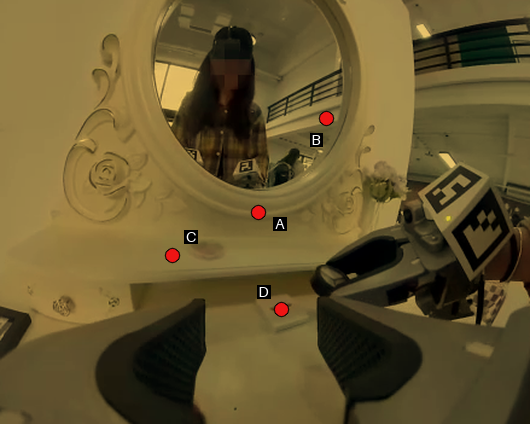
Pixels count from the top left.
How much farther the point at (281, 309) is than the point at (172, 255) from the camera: 5 centimetres.
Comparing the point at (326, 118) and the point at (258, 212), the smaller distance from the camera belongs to the point at (258, 212).
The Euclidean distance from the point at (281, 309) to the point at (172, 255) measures 19 centimetres.
